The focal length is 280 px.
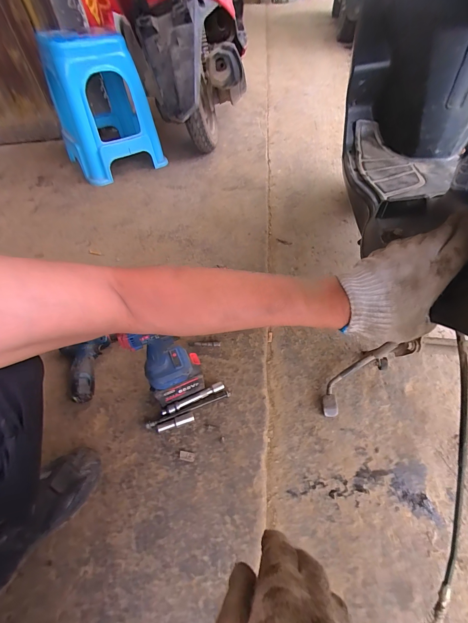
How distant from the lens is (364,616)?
1.442ft

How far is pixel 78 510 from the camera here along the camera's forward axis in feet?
1.655

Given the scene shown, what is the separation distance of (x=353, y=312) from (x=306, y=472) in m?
0.431

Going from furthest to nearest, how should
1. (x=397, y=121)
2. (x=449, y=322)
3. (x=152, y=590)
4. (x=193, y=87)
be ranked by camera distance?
(x=193, y=87), (x=397, y=121), (x=152, y=590), (x=449, y=322)

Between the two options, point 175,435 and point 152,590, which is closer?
point 152,590

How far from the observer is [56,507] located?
1.548ft

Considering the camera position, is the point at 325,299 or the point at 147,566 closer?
the point at 325,299

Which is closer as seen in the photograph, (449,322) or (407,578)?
(449,322)

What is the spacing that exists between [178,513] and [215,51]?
156.0 centimetres

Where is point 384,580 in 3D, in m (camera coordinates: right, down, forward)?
(0.257, 0.458, 0.469)

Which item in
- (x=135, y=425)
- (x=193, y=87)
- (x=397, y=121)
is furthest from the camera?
(x=193, y=87)

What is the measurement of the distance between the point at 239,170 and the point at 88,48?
700 millimetres

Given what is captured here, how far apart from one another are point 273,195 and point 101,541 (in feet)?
4.186

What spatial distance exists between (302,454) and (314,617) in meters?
0.453

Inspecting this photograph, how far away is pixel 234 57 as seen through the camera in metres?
1.124

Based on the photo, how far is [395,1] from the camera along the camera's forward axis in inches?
25.66

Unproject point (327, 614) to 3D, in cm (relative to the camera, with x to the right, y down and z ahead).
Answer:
(5.8, 19.0, 17.2)

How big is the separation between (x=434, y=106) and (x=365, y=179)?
0.888 feet

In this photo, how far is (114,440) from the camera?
58.4 centimetres

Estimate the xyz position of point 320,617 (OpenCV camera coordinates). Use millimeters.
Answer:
(53, 187, 168)

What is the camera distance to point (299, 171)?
1362 millimetres

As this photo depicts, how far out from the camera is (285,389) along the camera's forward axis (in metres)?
0.681

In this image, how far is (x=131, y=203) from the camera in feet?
3.863
